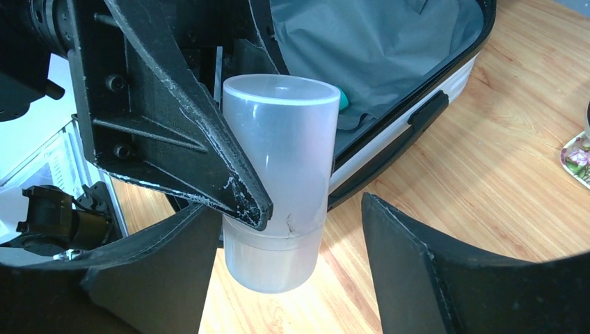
**Euclidean distance, fingertips → the translucent canister? Measure in mm.**
approximately 60 millimeters

